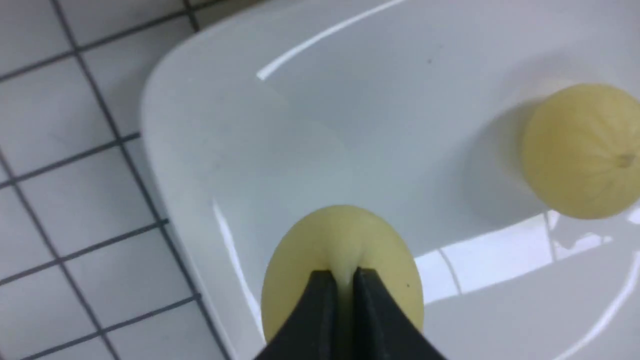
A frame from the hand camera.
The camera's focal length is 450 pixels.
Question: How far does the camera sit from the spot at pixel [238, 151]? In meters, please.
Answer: 0.209m

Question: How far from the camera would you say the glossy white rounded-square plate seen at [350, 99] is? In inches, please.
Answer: 8.4in

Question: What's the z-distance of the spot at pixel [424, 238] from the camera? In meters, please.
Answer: 0.231m

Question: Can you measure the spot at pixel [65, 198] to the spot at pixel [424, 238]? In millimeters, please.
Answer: 175mm

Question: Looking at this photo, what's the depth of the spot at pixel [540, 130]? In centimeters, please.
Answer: 20.3cm

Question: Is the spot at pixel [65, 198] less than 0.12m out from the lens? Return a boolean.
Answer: false

